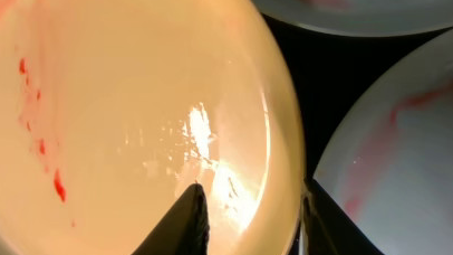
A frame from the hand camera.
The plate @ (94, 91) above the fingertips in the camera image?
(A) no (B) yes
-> B
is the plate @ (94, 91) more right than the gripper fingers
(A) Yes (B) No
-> B
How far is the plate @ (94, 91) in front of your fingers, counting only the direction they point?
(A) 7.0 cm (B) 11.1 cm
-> A
